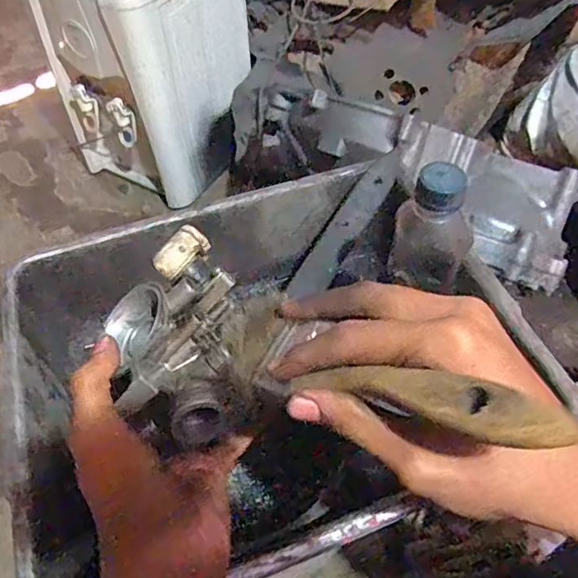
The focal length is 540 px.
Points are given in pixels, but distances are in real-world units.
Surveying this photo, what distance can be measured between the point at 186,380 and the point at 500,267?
490 mm

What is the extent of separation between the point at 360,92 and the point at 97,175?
1.991 ft

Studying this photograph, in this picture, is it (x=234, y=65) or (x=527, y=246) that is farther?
(x=234, y=65)

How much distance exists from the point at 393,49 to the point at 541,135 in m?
0.329

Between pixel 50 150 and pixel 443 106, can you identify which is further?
pixel 50 150

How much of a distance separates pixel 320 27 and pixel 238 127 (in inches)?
10.22

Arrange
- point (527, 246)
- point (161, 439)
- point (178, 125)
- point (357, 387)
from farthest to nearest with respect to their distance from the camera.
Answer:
point (178, 125) → point (527, 246) → point (161, 439) → point (357, 387)

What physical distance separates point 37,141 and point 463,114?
99.9 cm

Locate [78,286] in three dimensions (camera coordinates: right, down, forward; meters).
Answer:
(-0.183, -0.003, 0.467)

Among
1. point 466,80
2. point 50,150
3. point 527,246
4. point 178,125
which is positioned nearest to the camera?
point 527,246

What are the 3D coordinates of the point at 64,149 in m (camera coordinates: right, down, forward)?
(-0.534, -0.332, 1.255)

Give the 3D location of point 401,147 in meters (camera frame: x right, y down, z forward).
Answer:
(0.140, -0.177, 0.665)

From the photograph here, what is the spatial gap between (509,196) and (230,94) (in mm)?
643

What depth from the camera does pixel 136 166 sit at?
1.194m

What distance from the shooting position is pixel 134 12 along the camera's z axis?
803 mm

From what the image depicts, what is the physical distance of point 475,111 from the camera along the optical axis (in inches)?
45.38

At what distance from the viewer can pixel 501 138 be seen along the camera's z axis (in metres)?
1.138

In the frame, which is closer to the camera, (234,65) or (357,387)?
(357,387)

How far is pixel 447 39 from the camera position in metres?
1.042

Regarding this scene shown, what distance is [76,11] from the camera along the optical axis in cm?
85.0

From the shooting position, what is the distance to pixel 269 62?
107.6cm

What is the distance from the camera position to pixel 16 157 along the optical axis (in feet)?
4.104

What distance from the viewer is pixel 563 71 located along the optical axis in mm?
1034
